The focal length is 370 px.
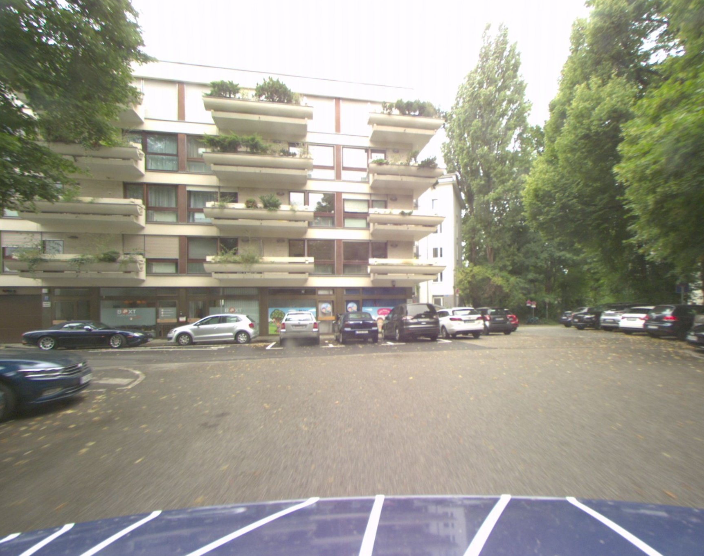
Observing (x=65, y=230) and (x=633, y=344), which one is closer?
(x=633, y=344)

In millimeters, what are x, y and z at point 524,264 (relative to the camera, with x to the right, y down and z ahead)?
(22062, -1606, 45821)

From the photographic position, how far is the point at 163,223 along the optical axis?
2160cm

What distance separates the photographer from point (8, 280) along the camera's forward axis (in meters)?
19.8

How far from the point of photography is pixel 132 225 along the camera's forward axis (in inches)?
783

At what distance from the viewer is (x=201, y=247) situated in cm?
2134

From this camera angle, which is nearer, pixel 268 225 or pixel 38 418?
pixel 38 418

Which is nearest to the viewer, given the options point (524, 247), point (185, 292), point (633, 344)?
point (633, 344)

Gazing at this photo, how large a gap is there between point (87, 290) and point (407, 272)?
681 inches

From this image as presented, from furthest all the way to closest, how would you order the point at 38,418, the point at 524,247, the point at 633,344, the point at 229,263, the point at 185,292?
the point at 524,247, the point at 185,292, the point at 229,263, the point at 633,344, the point at 38,418

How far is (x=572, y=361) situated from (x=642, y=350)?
154 inches

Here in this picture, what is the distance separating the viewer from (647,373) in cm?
774

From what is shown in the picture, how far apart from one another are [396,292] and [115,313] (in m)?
15.0

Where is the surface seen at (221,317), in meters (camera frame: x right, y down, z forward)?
(-5.97, 1.87, 17.76)

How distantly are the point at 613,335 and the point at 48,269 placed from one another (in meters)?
27.4

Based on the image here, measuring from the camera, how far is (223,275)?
19.7 meters

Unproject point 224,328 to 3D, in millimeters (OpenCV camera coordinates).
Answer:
(-5719, 2370, 17442)

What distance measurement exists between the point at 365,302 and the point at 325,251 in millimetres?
6124

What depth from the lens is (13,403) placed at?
5686 millimetres

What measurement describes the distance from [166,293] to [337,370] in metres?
18.5

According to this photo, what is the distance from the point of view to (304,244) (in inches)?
980

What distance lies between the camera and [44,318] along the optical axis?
65.2 feet

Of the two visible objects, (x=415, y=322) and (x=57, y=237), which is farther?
(x=57, y=237)
